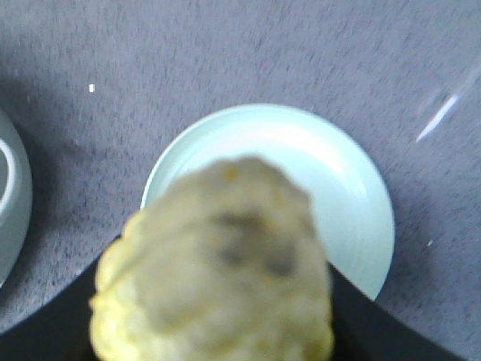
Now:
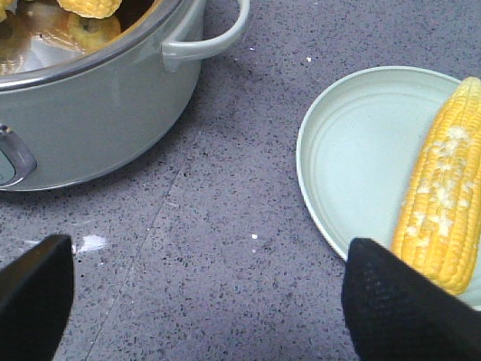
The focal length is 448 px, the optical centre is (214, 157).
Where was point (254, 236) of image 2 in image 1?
hidden
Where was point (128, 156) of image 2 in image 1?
out of view
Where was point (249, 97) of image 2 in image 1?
[97, 180]
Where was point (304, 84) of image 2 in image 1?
[147, 148]
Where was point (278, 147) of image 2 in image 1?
hidden
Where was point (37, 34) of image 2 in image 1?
out of view
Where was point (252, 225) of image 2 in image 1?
hidden
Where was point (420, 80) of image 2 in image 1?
[247, 116]
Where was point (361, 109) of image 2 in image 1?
[200, 163]
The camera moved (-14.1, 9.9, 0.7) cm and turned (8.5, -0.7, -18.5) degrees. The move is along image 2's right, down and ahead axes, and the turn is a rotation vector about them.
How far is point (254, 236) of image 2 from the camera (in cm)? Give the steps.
Same point in image 1: hidden, so can't triangulate
Depth by eye ≈ 33.2 cm
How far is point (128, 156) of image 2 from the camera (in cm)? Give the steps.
Same point in image 1: out of view, so can't triangulate
Depth by eye ≈ 31.2 cm
